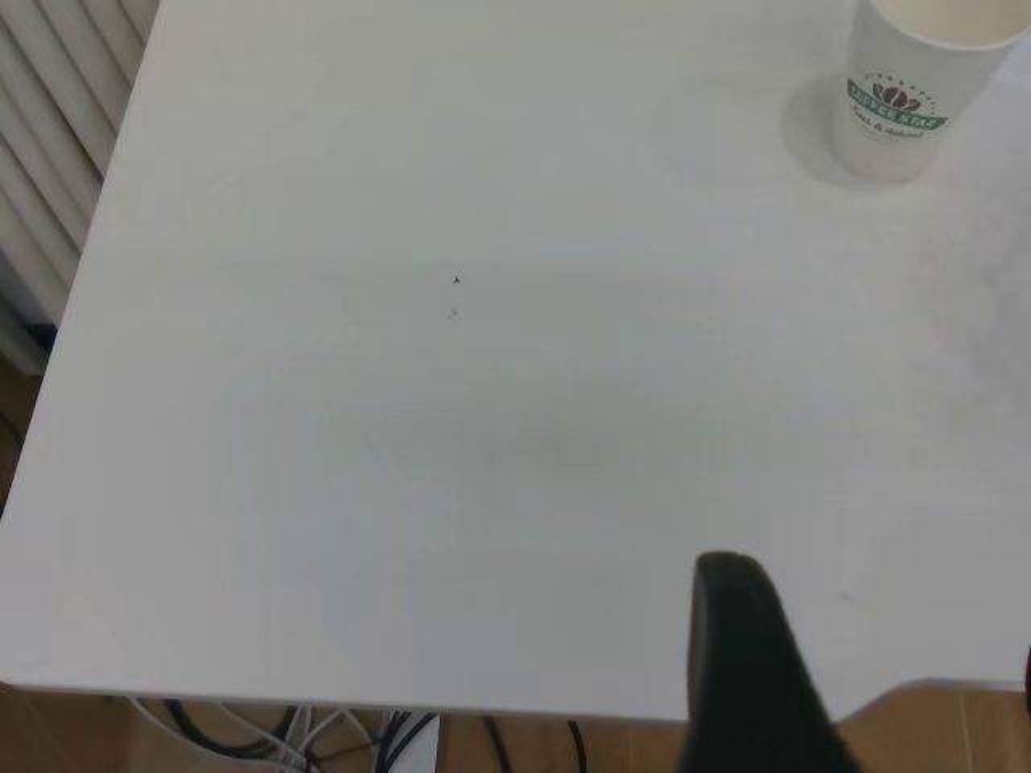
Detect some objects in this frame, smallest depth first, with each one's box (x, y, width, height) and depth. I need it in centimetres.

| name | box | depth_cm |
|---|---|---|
| white paper cup | [831, 0, 200, 182] | 49.7 |
| white radiator | [0, 0, 159, 324] | 80.5 |
| black cable | [164, 699, 134, 61] | 141.3 |

